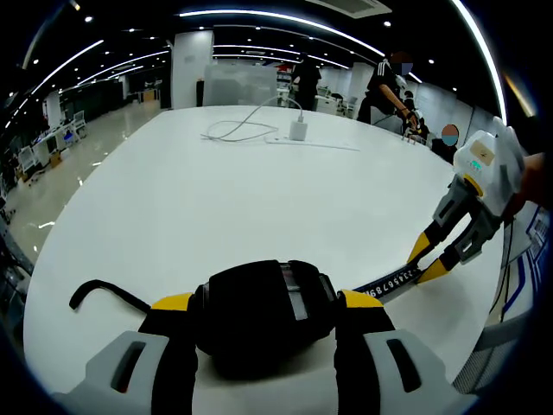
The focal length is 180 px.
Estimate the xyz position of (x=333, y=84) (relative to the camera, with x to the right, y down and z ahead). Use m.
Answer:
(2.127, -4.476, 5.013)

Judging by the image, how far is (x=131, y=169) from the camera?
289 mm

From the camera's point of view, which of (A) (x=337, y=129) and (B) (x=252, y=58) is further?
(B) (x=252, y=58)

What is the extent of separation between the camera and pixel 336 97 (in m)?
4.384

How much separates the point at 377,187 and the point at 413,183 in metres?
0.193

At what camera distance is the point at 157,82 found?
3.064 meters

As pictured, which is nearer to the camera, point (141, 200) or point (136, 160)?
point (141, 200)

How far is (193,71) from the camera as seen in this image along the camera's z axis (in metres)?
3.015

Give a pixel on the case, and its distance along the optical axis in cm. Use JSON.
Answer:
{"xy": [263, 316], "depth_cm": 7.0}

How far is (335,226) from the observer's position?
0.765ft

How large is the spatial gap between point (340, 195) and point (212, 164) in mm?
238

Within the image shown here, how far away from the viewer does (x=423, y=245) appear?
0.167 metres

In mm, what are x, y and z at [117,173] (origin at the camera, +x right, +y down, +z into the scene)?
(-326, -81, 274)

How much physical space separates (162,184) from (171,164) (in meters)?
0.072

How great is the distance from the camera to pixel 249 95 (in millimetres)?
893

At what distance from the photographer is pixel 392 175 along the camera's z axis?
0.417m

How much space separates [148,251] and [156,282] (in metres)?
0.043

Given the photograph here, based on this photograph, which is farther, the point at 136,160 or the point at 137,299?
the point at 136,160
